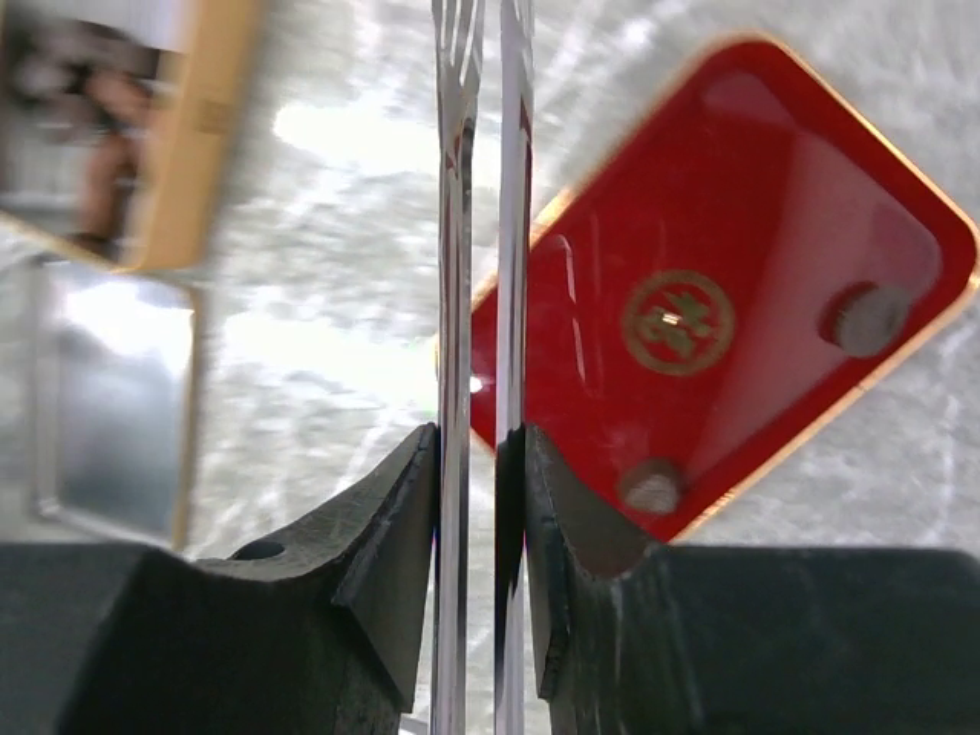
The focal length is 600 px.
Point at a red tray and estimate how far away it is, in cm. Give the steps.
Position in the image: (757, 259)
Edges: (594, 177), (840, 410)
Span in pixels = √((840 − 594)² + (410 − 177)²) = 339 px
Real span ≈ 16.6 cm
Depth = focal length × real span ÷ span in pixels = 600 × 16.6 ÷ 339 = 29.4 cm
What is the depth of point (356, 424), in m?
0.37
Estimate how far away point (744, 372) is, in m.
0.31
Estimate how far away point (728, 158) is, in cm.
29.4
